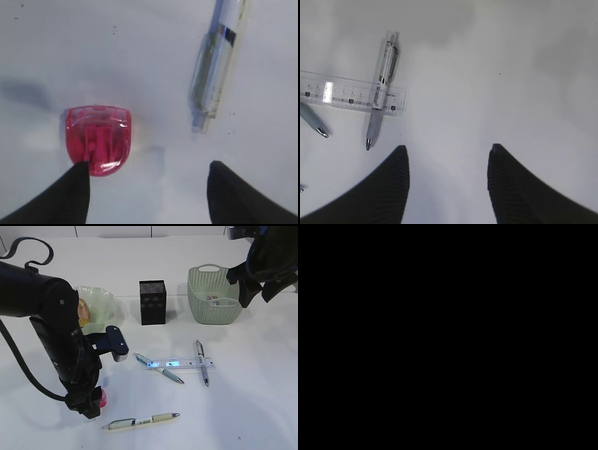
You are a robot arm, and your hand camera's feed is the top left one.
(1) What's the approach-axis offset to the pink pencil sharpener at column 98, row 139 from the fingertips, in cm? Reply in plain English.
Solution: Looking down the gripper's axis, the fingertips are behind the pink pencil sharpener at column 98, row 139 by 2.6 centimeters.
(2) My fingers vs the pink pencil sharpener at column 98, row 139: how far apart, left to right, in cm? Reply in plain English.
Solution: The side-to-side move that centers the gripper on the pink pencil sharpener at column 98, row 139 is 2.9 centimeters to the left.
